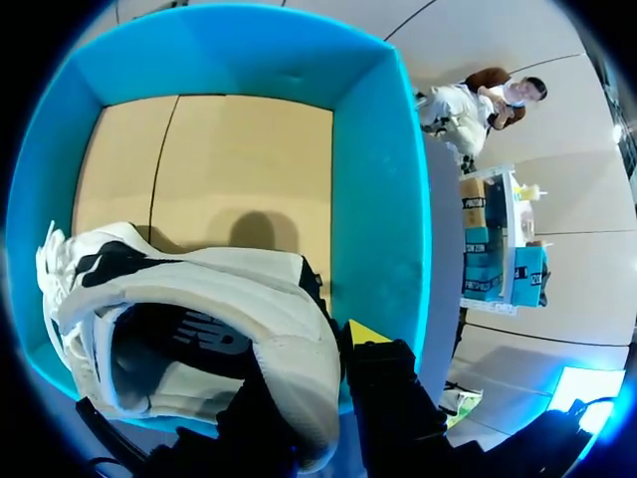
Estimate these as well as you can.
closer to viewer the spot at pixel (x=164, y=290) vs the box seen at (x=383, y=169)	spot at pixel (x=164, y=290)
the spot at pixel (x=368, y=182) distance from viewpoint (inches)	7.2
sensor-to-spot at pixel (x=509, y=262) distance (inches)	30.4
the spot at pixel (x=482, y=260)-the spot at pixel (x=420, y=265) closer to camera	spot at pixel (x=420, y=265)
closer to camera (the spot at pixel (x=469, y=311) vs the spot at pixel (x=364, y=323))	spot at pixel (x=364, y=323)
